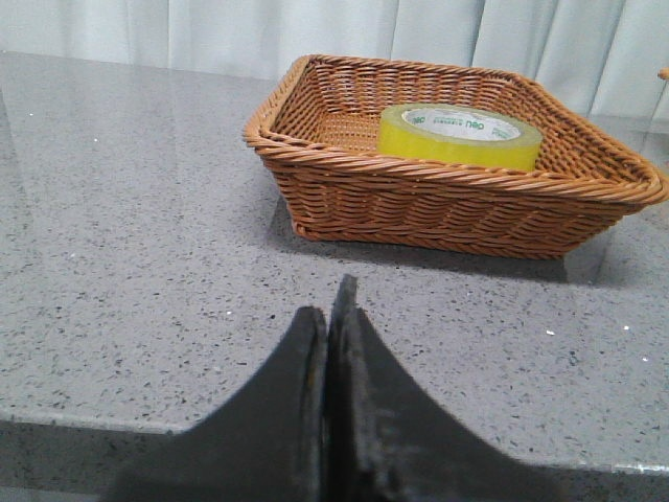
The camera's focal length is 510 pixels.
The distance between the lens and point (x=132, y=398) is 19.4cm.
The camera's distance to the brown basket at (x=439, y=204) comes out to 28.2cm.
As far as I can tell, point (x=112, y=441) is 18.4cm from the camera.
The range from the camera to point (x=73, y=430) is 18.2cm.
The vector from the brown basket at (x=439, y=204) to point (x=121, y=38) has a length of 62.7cm.
